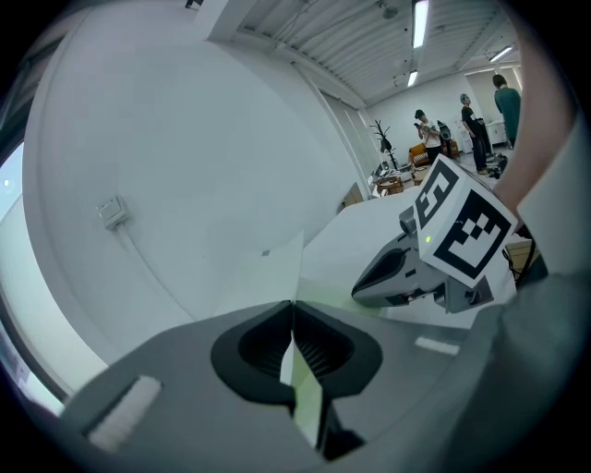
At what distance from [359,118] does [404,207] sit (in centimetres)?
451.2

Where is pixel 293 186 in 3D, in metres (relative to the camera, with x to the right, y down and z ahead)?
(-0.005, -0.258, 0.740)

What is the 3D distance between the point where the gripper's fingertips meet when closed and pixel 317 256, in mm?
384

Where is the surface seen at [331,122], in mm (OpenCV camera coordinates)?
(410, -1233, 1283)

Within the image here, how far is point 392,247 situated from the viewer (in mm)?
164

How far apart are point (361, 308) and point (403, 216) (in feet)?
0.436

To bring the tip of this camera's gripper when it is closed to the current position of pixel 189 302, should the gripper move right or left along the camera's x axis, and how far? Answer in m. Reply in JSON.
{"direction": "left", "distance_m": 0.351}

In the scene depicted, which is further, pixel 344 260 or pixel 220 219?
pixel 220 219

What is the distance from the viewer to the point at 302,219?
29.65 inches

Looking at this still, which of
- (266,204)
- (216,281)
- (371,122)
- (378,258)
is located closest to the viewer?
(378,258)

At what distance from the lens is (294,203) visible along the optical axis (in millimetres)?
725

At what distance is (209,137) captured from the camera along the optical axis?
46.1 cm

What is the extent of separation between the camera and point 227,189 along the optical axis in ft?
1.651

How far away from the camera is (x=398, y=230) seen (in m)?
0.360

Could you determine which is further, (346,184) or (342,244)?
(346,184)

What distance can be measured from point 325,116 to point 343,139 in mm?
321

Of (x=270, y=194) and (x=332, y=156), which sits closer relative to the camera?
(x=270, y=194)

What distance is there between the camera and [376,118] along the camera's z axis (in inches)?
111.69

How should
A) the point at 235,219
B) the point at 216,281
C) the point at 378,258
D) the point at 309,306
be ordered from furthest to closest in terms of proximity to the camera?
the point at 235,219 > the point at 216,281 > the point at 378,258 > the point at 309,306

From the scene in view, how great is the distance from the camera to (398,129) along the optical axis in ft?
8.637

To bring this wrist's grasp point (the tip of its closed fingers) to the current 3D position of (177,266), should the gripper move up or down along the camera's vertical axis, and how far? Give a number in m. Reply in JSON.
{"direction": "down", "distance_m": 0.054}

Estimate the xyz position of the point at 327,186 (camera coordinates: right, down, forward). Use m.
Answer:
(0.242, -0.343, 0.971)

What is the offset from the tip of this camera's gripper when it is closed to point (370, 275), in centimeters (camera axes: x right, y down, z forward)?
(9.6, 0.4, 6.1)

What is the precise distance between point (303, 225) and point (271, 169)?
0.337m

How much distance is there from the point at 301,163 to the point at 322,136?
1.764 ft

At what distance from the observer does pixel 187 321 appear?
0.348m

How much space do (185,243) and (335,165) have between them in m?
1.202
